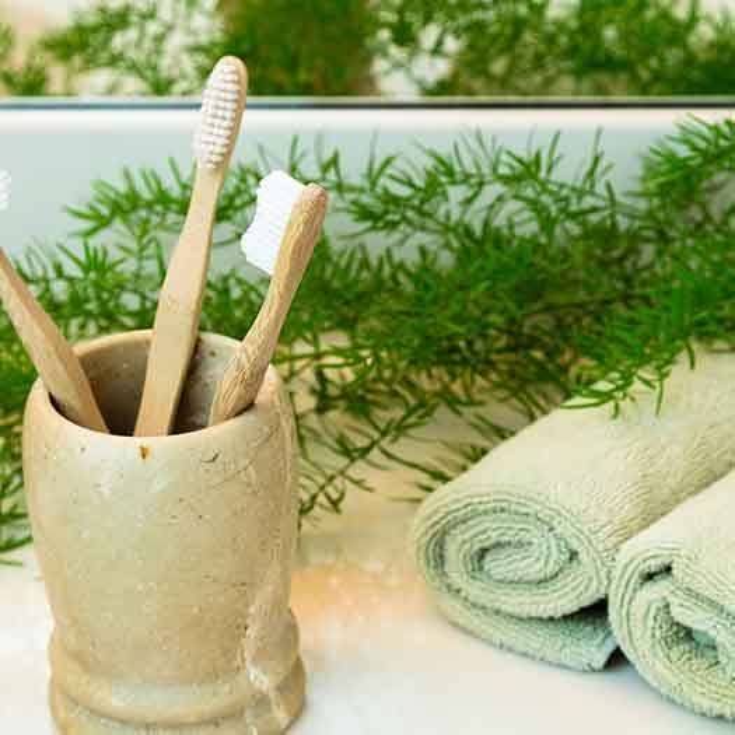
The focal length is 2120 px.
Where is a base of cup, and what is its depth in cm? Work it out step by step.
Pixel: (240, 723)
Endpoints: (55, 723), (301, 709)
Apparent span = sqrt((301 - 55)^2 + (723 - 709)^2) = 246 px
Real span: about 6.8 cm
Depth = focal length * real span / apparent span = 2120 * 6.8 / 246 = 58.6 cm
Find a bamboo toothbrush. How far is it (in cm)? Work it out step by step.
Pixel: (191, 249)
Endpoints: (151, 434), (233, 56)
Apparent span = sqrt((233 - 151)^2 + (434 - 56)^2) = 387 px
Real span: about 10.5 cm
Depth = focal length * real span / apparent span = 2120 * 10.5 / 387 = 57.5 cm
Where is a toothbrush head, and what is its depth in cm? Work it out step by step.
Pixel: (221, 112)
Endpoints: (209, 168), (234, 56)
Apparent span = sqrt((234 - 209)^2 + (168 - 56)^2) = 115 px
Real span: about 3.0 cm
Depth = focal length * real span / apparent span = 2120 * 3.0 / 115 = 55.3 cm
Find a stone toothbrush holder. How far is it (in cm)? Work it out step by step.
Pixel: (165, 555)
Endpoints: (143, 333), (188, 734)
Apparent span = sqrt((188 - 143)^2 + (734 - 333)^2) = 404 px
Real span: about 10.5 cm
Depth = focal length * real span / apparent span = 2120 * 10.5 / 404 = 55.1 cm
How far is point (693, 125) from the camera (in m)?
0.742
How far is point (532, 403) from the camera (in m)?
0.731
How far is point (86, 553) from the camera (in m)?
0.546
